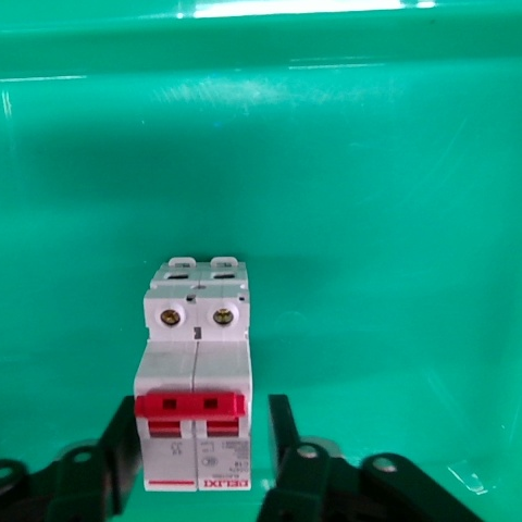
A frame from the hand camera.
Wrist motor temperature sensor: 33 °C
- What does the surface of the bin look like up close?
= It is glossy and smooth, with light scuffs and shiny reflections.
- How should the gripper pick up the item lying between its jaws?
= Close the jaws gently on the sides of its plastic housing and avoid pushing on the switch lever.
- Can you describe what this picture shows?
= A white two-pole circuit breaker with a red switch lever sits in a shiny green bin, with black gripper fingers on either side of its lower end.
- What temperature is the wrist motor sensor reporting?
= 33 °C
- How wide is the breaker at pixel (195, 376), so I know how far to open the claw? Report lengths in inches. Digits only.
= 1.4
